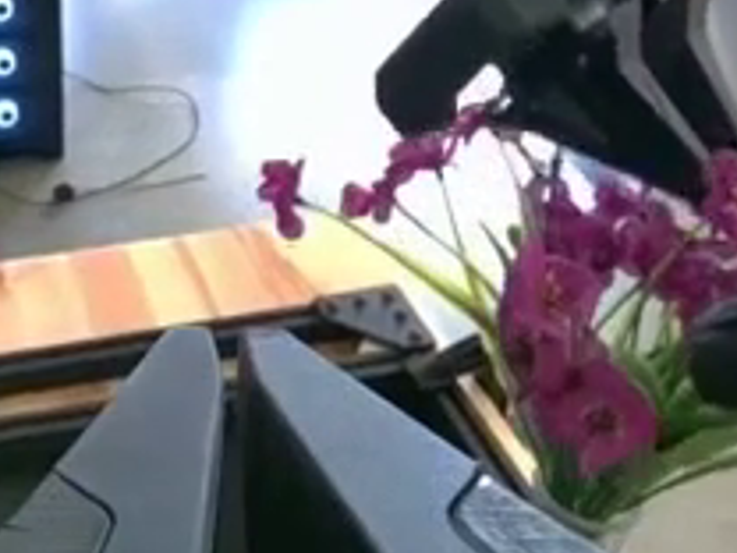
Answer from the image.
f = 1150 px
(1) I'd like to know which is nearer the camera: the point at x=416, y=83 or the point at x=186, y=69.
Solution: the point at x=416, y=83
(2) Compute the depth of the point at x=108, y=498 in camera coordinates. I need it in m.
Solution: 0.070 m
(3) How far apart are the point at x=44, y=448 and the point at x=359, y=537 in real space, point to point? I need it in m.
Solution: 0.619 m
